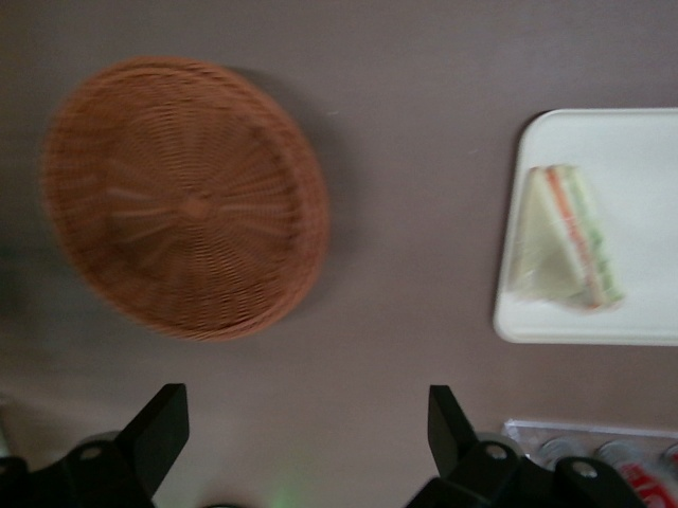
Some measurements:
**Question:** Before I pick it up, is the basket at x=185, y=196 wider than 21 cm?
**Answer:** Yes

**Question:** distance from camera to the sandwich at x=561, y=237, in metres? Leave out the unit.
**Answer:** 0.45

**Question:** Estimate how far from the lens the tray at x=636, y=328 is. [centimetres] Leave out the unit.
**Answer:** 49

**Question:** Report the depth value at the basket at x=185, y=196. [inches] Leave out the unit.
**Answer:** 18

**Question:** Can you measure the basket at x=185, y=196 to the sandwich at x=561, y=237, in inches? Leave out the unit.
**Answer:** 16

